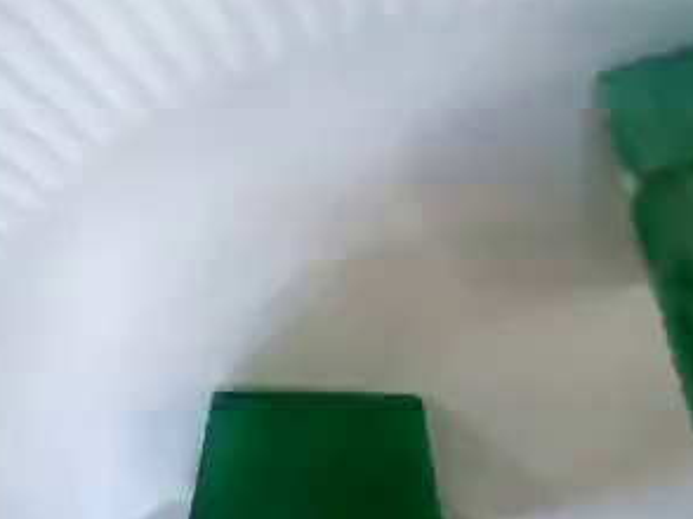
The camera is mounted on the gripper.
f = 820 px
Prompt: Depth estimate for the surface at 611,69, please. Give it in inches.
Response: 3.0 in

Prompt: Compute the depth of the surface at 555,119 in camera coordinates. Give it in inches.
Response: 3.1 in

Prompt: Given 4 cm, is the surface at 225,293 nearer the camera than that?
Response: no

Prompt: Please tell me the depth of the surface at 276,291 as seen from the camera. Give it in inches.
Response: 3.3 in

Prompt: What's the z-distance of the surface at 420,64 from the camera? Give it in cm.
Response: 7.4 cm

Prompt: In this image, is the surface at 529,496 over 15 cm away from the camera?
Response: no

